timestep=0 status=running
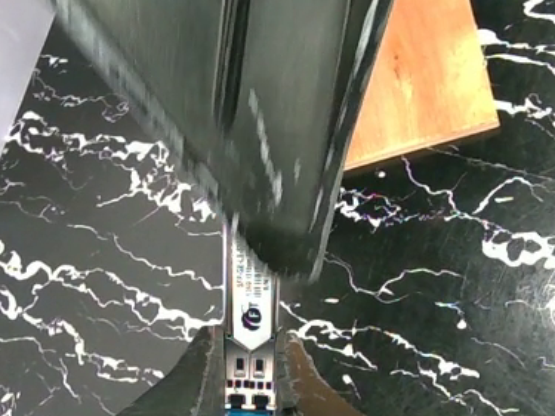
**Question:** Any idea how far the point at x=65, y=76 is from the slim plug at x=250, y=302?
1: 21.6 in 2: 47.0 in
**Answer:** 1: 21.6 in

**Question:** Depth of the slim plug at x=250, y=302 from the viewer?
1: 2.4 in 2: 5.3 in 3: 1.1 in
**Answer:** 2: 5.3 in

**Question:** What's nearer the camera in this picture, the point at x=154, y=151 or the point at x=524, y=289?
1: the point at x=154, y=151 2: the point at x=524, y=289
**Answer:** 2: the point at x=524, y=289

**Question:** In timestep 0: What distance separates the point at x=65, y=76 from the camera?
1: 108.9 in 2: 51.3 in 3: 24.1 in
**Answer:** 3: 24.1 in

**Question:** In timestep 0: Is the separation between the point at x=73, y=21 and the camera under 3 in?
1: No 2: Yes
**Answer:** 1: No

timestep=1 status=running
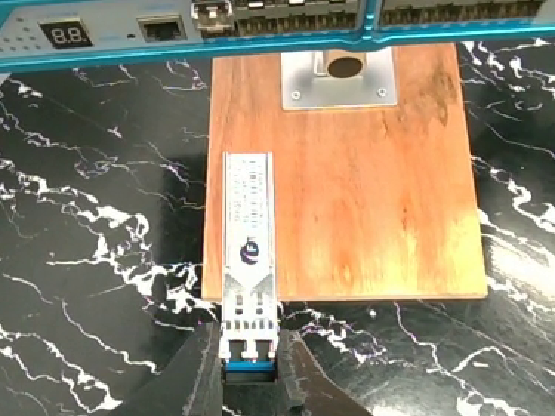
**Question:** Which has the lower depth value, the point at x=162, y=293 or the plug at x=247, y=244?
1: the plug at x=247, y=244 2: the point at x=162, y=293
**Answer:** 1: the plug at x=247, y=244

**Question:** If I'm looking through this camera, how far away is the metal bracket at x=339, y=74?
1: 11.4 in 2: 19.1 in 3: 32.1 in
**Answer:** 2: 19.1 in

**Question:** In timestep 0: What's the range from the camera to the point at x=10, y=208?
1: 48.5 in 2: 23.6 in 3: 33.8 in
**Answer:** 2: 23.6 in

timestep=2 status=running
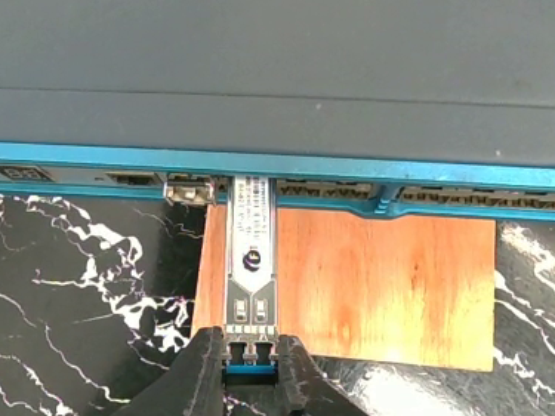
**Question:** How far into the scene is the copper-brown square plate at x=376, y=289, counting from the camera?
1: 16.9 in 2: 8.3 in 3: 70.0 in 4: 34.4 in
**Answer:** 1: 16.9 in

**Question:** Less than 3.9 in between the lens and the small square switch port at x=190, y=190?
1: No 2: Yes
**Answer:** 1: No

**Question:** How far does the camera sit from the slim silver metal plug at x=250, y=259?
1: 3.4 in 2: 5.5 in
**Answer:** 2: 5.5 in

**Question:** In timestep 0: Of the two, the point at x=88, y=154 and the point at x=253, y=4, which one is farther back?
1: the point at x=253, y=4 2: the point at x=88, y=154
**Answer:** 2: the point at x=88, y=154

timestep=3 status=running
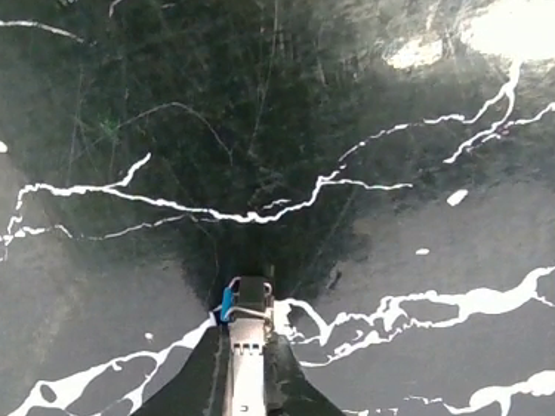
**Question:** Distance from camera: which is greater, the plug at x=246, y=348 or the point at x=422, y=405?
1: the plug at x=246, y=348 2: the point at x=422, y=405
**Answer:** 2: the point at x=422, y=405

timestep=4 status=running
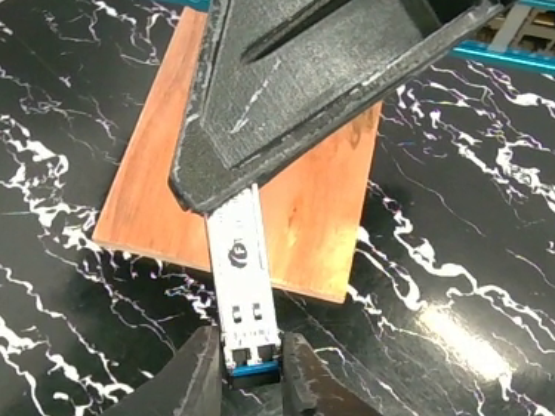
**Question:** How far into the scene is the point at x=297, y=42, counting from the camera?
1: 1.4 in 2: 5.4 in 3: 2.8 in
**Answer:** 2: 5.4 in

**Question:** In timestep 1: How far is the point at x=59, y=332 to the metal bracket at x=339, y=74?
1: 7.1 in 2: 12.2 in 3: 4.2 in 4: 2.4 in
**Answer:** 2: 12.2 in

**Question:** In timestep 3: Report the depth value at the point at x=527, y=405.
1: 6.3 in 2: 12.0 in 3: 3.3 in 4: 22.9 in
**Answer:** 1: 6.3 in

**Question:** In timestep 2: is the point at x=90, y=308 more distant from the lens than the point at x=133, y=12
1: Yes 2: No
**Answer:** 1: Yes

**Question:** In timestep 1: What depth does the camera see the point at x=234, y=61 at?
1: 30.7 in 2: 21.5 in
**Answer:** 2: 21.5 in

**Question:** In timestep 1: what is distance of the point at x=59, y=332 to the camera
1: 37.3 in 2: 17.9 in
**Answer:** 2: 17.9 in

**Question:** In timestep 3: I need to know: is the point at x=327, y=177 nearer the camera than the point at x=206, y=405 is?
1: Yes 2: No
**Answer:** 2: No

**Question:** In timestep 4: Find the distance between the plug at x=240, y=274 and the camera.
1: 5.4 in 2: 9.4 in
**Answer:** 1: 5.4 in

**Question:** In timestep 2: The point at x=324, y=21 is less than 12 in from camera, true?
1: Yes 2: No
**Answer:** 1: Yes

